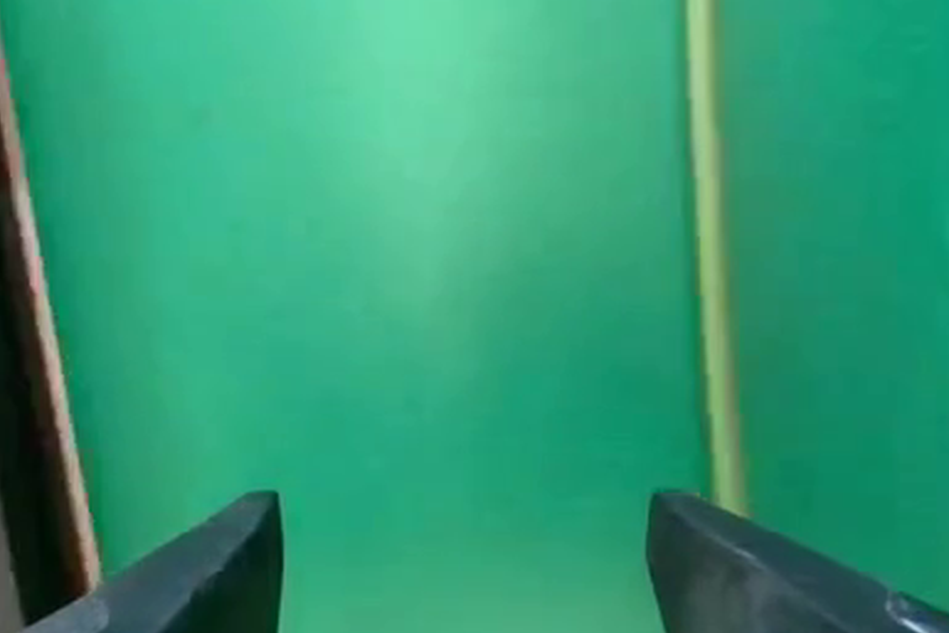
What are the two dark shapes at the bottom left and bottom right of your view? Probably your gripper's fingers
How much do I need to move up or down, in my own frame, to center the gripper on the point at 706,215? 3.9 cm up
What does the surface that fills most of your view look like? It is a smooth, slightly shiny green surface.
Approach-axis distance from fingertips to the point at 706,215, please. 3.0 cm
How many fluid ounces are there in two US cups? There are 16 US fluid ounces in two US cups.
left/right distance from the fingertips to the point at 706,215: 3.9 cm right
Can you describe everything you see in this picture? A smooth green surface fills most of the view, with a lighter patch near the top. A thin yellowish-green strip runs down the right side, and a brownish edge with a dark area beside it is at the far left. Two dark gripper fingers reach in from the bottom corners.
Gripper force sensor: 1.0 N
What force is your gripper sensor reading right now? The gripper force sensor is reading 1.0 N.
